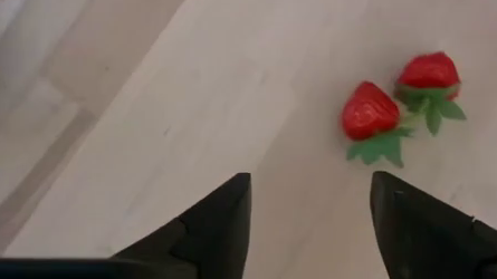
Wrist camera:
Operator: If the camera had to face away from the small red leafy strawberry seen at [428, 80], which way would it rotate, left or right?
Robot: left
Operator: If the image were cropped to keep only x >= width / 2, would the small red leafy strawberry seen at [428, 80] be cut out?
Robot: no
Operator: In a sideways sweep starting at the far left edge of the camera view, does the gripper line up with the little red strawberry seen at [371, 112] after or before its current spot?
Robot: after
